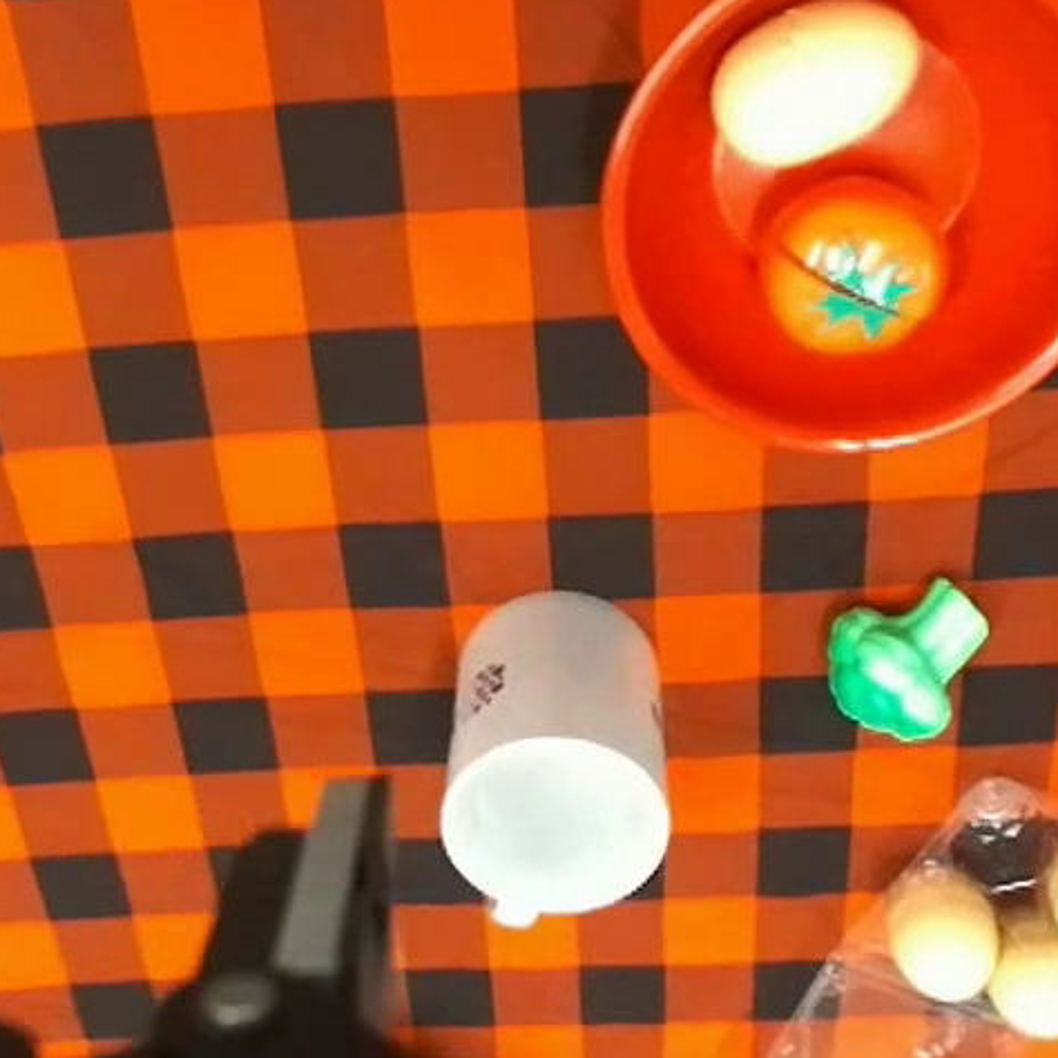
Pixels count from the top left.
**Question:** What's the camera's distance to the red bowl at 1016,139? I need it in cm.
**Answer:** 53.0cm

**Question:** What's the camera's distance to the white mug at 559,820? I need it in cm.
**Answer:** 58.4cm

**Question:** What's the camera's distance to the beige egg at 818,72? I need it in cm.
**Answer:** 49.6cm

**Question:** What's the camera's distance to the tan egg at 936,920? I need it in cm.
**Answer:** 68.6cm

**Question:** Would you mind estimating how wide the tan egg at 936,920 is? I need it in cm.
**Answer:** 4.5cm

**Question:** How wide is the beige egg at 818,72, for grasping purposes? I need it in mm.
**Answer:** 43mm

